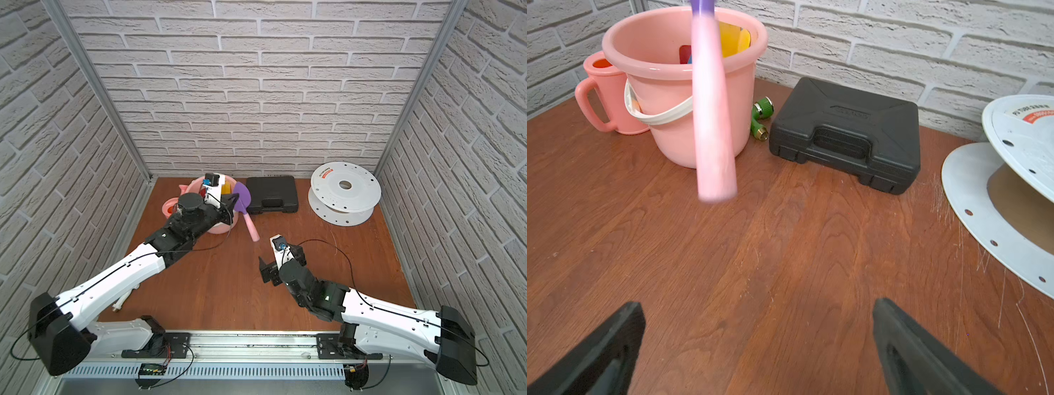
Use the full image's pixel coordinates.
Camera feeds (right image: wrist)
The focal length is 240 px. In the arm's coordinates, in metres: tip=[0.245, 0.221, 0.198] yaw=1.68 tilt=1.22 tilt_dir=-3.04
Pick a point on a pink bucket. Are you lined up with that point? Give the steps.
Pink bucket: pixel (685, 121)
Going straight down, the gripper lands at: (759, 378)
Gap right in the image ~ -0.103 m
Gap up in the image ~ 0.251 m
Image right, in the arm's axes = (cos(yaw), sin(yaw)) = (cos(1.68), sin(1.68)) = (-0.109, 0.994)
Image up, in the arm's axes = (-sin(yaw), cos(yaw)) = (-0.994, -0.109)
Move = gap right * image right + gap up * image up = -0.103 * (-0.109, 0.994) + 0.251 * (-0.994, -0.109) = (-0.238, -0.130) m
Goal = tip + move = (0.245, 0.221) + (-0.238, -0.130) = (0.007, 0.091) m
Distance to move = sqrt((-0.238)**2 + (-0.130)**2) = 0.271 m
Lined up (within 0.02 m)? 0.271 >= 0.02, so no
